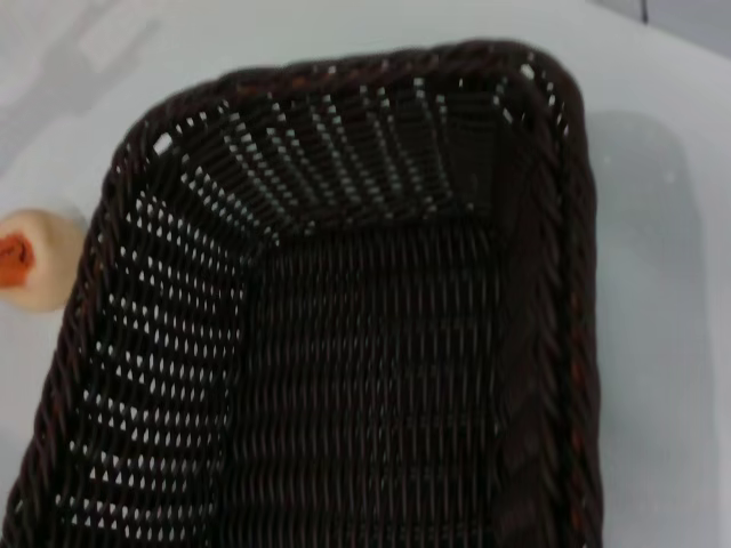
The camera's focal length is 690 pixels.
1. the depth at pixel (298,485)?
32.2 centimeters
2. distance pixel (460,292) and pixel (458,328)
1.7 centimeters
3. How much distance separates the camera from pixel (398,451)?
31.1 centimeters
4. please estimate depth for pixel (458,328)
32.2 centimeters
5. Distance from pixel (616,184) to pixel (434,481)?
16.0 centimeters
6. How far does pixel (701,64) lie from the point of view of this shot?
33.2 centimeters
7. I'd like the distance from the camera to pixel (616,184).
32.6 centimeters
